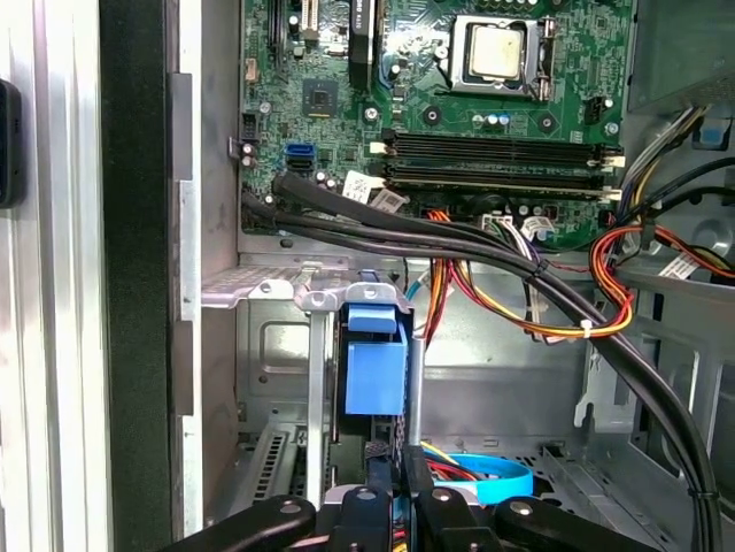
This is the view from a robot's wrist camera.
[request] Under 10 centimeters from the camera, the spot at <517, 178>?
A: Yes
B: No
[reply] B
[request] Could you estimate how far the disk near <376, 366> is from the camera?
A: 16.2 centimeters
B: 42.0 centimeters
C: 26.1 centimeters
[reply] A
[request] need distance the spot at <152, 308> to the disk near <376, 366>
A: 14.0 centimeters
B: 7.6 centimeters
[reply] B
